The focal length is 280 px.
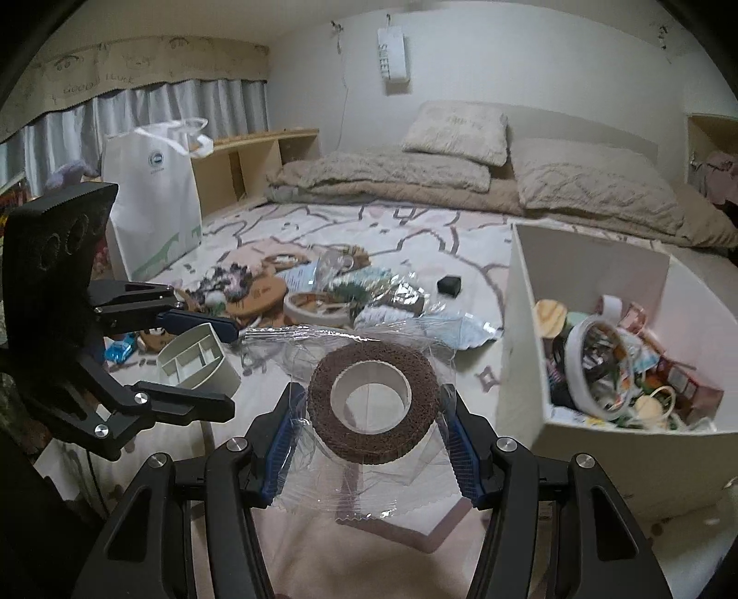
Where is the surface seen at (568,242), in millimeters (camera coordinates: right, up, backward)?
(251, 96, -293)

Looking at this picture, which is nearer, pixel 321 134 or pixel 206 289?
pixel 206 289

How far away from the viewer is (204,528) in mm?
143

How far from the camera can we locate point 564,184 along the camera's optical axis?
664 millimetres

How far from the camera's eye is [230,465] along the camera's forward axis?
0.065 metres

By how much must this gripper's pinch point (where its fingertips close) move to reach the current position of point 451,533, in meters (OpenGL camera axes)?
(0.050, -0.103, -0.010)

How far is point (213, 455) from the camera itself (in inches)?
2.64

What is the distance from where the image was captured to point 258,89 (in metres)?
1.104

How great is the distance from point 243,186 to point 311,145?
0.425 meters

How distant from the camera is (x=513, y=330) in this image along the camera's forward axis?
0.220 m

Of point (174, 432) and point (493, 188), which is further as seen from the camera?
point (493, 188)

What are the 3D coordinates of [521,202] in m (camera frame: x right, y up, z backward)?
(0.455, 0.348, -0.730)

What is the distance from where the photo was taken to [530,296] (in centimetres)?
15.8

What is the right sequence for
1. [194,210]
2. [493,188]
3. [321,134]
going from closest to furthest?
[194,210]
[493,188]
[321,134]

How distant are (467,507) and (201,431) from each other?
241 mm

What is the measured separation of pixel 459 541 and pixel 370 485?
11.1 cm

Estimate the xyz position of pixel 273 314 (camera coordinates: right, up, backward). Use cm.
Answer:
(-13.3, 0.4, -37.1)

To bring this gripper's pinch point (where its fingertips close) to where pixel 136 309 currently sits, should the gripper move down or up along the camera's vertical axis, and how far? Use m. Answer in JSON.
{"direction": "up", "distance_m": 0.042}

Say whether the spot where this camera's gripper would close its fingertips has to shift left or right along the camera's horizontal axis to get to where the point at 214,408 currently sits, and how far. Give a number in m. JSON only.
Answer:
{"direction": "left", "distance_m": 0.079}

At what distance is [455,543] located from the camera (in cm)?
13.2

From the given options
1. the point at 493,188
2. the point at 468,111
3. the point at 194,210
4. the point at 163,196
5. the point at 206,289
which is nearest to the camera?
the point at 206,289

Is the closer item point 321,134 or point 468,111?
point 468,111

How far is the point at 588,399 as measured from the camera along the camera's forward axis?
0.528 feet

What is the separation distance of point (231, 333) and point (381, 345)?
125mm

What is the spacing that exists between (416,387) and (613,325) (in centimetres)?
22.6

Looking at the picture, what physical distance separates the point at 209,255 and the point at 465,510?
0.724 metres

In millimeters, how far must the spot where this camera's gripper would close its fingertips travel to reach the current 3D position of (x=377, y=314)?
174
